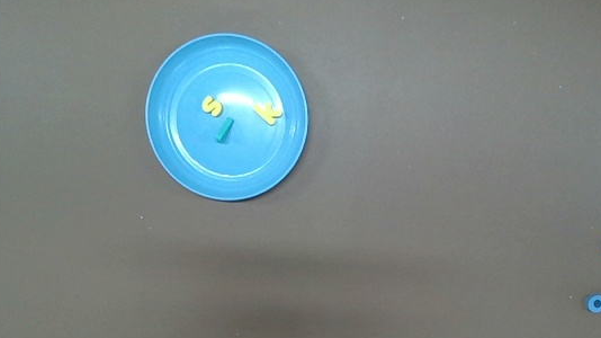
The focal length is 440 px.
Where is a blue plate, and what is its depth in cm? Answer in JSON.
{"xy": [184, 150], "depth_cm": 55.2}
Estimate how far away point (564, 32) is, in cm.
52.7
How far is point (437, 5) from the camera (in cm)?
52.4
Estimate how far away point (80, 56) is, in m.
0.540
